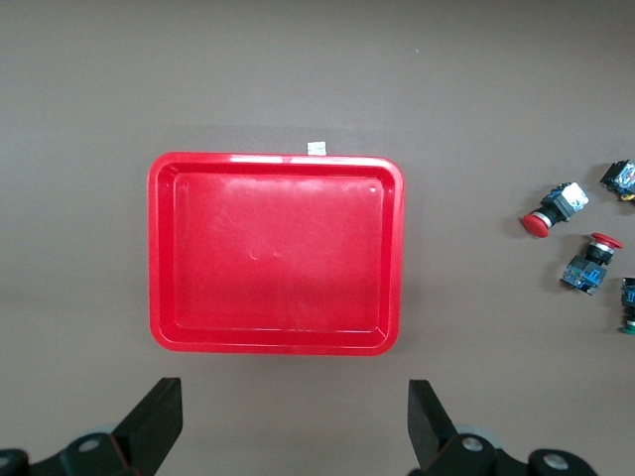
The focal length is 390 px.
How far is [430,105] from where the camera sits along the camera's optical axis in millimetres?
513

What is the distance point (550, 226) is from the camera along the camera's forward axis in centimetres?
50.8

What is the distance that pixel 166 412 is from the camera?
0.444 feet

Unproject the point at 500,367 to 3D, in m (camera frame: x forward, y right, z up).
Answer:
(0.551, 0.259, -0.181)

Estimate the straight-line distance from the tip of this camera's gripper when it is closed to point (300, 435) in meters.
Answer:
0.455

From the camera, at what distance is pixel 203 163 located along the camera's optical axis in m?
0.498

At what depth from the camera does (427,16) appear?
501 mm

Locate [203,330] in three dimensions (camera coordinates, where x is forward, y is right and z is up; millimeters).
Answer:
(535, -163, -123)

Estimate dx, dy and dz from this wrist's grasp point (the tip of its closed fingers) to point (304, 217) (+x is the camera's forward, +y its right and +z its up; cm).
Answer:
(36.1, -1.2, 9.6)

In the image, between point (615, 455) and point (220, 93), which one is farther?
point (615, 455)

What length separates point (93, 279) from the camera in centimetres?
53.5

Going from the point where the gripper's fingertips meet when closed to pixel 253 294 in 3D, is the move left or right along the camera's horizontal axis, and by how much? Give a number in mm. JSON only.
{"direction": "left", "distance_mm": 83}

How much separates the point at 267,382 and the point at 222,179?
293 millimetres

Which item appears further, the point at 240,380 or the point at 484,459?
the point at 240,380

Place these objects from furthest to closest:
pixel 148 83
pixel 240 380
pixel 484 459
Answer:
pixel 240 380
pixel 148 83
pixel 484 459

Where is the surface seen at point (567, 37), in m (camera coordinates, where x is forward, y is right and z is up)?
(0.504, 0.326, 0.271)

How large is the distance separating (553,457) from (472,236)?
0.465 m

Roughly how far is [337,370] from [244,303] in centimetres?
16.4

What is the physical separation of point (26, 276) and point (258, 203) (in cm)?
34.4

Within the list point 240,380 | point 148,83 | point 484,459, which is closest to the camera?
point 484,459

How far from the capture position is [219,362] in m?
0.549

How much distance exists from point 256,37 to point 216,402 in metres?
0.509

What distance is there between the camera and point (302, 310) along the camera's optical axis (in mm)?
538

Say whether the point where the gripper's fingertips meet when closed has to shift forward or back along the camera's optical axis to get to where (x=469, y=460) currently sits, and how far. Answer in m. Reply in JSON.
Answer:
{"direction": "back", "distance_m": 0.067}

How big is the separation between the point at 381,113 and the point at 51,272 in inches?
19.97

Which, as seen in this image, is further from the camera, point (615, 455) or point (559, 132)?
point (615, 455)

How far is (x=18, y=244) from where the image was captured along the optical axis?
0.530 m
